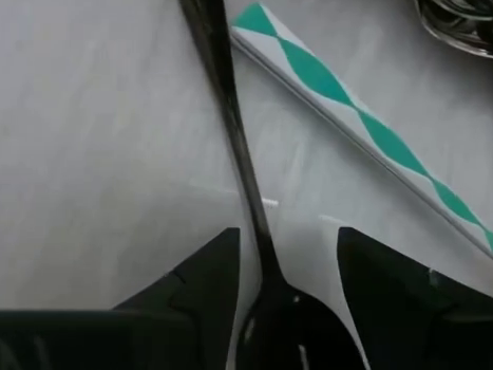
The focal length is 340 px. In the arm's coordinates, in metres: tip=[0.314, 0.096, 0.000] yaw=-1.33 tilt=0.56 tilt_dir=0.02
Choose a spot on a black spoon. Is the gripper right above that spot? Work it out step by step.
Black spoon: at (294, 334)
Spot straight below the gripper: (287, 239)
Error right in the picture ~ 0.002 m
Error up in the picture ~ -0.028 m
Picture right, in the arm's axes = (cos(yaw), sin(yaw)) = (cos(-1.33), sin(-1.33)) = (0.238, -0.971)
Picture up, in the arm's axes = (-sin(yaw), cos(yaw)) = (0.971, 0.238)
Move = error right * picture right + error up * picture up = 0.002 * (0.238, -0.971) + (-0.028) * (0.971, 0.238) = (-0.027, -0.009) m
Target = tip + move = (0.314, 0.096) + (-0.027, -0.009) = (0.287, 0.087) m
Distance to move = sqrt((-0.027)**2 + (-0.009)**2) = 0.028 m
Lined up (within 0.02 m)? 0.028 >= 0.02, so no
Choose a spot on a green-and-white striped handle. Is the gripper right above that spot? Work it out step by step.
Green-and-white striped handle: at (266, 40)
Spot straight below the gripper: (287, 239)
Error right in the picture ~ -0.008 m
Error up in the picture ~ 0.065 m
Picture right, in the arm's axes = (cos(yaw), sin(yaw)) = (cos(-1.33), sin(-1.33)) = (0.238, -0.971)
Picture up, in the arm's axes = (-sin(yaw), cos(yaw)) = (0.971, 0.238)
Move = error right * picture right + error up * picture up = -0.008 * (0.238, -0.971) + 0.065 * (0.971, 0.238) = (0.061, 0.023) m
Target = tip + move = (0.314, 0.096) + (0.061, 0.023) = (0.375, 0.119) m
Distance to move = sqrt(0.061**2 + 0.023**2) = 0.065 m
Lined up (within 0.02 m)? 0.065 >= 0.02, so no
